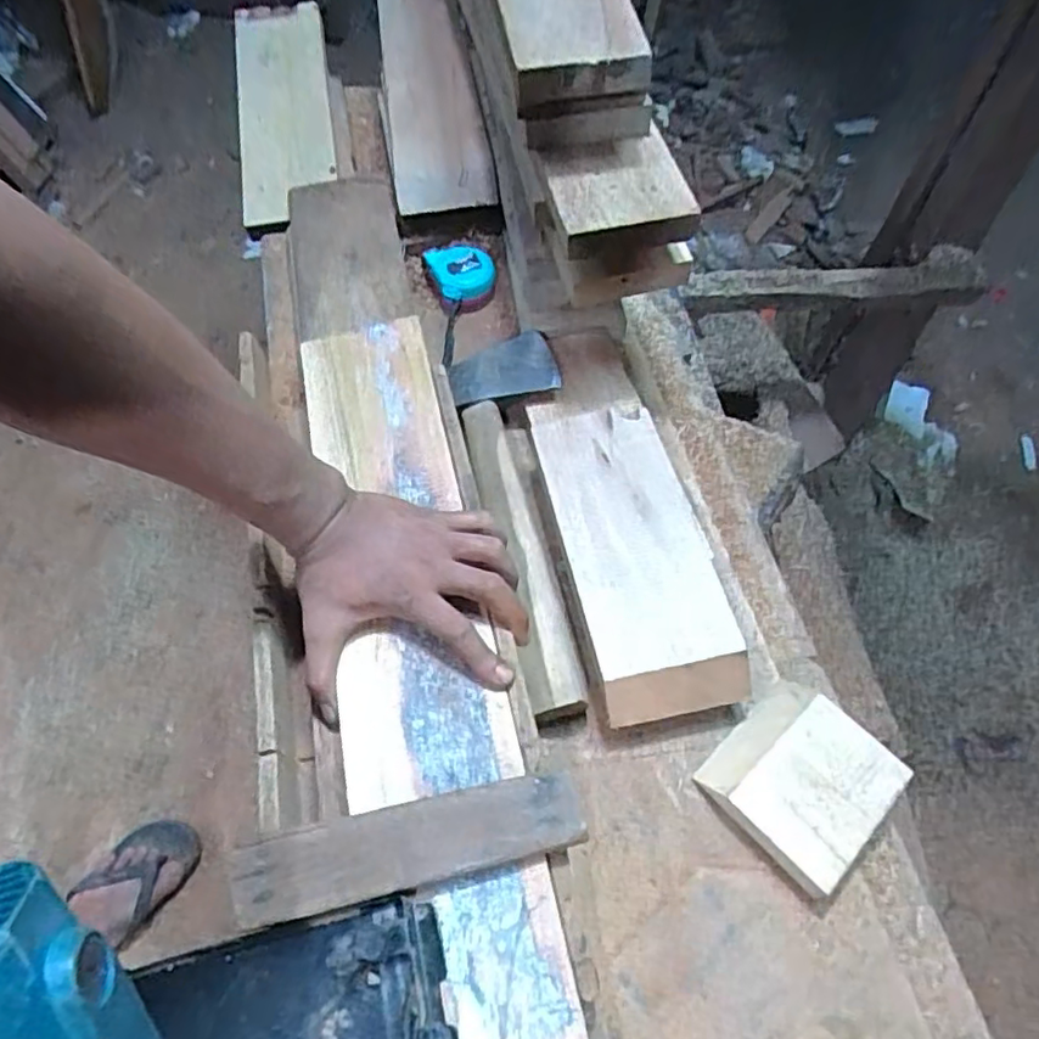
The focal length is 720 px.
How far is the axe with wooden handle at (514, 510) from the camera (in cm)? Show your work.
Endpoints: (491, 344), (584, 710)
Real span ≈ 31.6 cm
Span in the image = √((584 − 491)² + (710 − 344)²) = 378 px
Depth = focal length × real span / span in the image = 720 × 31.6 / 378 = 60.2 cm
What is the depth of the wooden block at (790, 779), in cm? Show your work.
Endpoints: (736, 726), (870, 841)
Real span ≈ 12.2 cm
Span in the image = √((870 − 736)² + (841 − 726)²) = 177 px
Depth = focal length × real span / span in the image = 720 × 12.2 / 177 = 49.6 cm
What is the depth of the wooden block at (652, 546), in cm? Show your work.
Endpoints: (599, 409), (682, 716)
Real span ≈ 25.4 cm
Span in the image = √((682 − 599)² + (716 − 409)²) = 318 px
Depth = focal length × real span / span in the image = 720 × 25.4 / 318 = 57.5 cm
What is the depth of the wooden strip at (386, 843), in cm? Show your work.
Endpoints: (230, 891), (578, 801)
Real span ≈ 19.6 cm
Span in the image = √((578 − 230)² + (891 − 801)²) = 359 px
Depth = focal length × real span / span in the image = 720 × 19.6 / 359 = 39.3 cm
